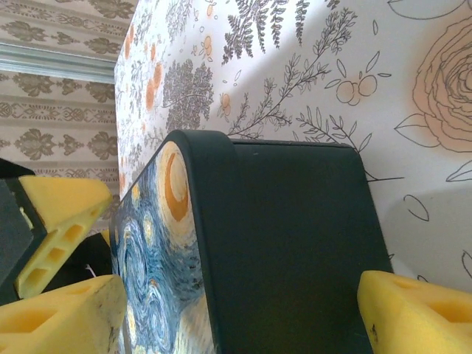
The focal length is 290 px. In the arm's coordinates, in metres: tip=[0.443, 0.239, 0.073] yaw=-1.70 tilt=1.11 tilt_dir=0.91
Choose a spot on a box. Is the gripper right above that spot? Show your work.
Box: at (295, 243)
Where the gripper would land: (241, 286)
Gap right in the image ≈ 0.013 m
Gap up in the image ≈ 0.015 m
Image right, in the arm's axes = (cos(yaw), sin(yaw)) = (cos(-1.70), sin(-1.70)) = (-0.129, -0.992)
Image up, in the arm's axes = (-sin(yaw), cos(yaw)) = (0.992, -0.129)
Move = gap right · image right + gap up · image up = 0.013 · (-0.129, -0.992) + 0.015 · (0.992, -0.129) = (0.013, -0.015) m
New position = tip + move = (0.443, 0.239) + (0.013, -0.015) = (0.456, 0.224) m
Length of the move = √(0.013² + (-0.015)²) = 0.01985 m
Lined up (within 0.02 m)? 0.01985 < 0.02, so yes
